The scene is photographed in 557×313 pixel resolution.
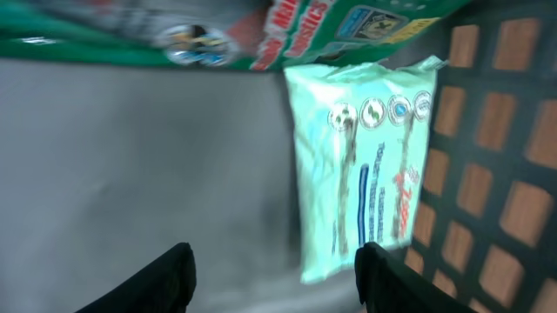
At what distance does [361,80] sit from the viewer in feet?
0.416

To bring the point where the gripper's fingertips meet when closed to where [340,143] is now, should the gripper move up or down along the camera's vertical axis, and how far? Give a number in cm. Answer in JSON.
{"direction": "up", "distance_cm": 4.0}

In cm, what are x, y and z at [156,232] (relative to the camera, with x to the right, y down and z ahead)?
(-6.8, 4.2, 15.5)

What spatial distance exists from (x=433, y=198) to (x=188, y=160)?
0.137 meters

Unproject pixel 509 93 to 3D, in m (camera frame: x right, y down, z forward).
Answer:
(0.096, -0.026, 0.116)

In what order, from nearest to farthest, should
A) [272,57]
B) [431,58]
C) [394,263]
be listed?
[394,263] < [272,57] < [431,58]

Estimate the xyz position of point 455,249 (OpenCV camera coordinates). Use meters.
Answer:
(0.095, 0.050, 0.151)

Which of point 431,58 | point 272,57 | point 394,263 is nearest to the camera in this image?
point 394,263

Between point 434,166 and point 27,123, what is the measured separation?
0.199 meters

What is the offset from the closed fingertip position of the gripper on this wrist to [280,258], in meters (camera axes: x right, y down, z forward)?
(0.002, 0.032, 0.086)

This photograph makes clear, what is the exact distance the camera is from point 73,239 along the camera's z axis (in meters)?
0.145

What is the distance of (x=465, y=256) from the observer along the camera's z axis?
146mm

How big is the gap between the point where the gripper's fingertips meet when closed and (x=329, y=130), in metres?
0.062

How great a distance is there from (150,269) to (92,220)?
0.313ft

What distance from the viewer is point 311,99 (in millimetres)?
127

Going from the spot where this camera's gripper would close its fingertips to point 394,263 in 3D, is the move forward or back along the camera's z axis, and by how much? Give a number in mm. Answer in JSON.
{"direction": "back", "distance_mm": 20}

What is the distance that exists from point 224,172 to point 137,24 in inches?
3.25

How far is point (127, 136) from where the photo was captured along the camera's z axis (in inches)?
5.26

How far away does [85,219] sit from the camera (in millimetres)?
143

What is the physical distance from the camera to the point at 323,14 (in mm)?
86

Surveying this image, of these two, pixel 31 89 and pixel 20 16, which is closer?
pixel 20 16

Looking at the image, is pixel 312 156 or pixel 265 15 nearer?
pixel 265 15

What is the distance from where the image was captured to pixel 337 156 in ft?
0.440

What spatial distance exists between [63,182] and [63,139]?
2.2 cm

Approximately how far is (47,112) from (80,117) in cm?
1.3

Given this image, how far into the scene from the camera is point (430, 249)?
0.545 feet

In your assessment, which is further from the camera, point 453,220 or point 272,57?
point 453,220
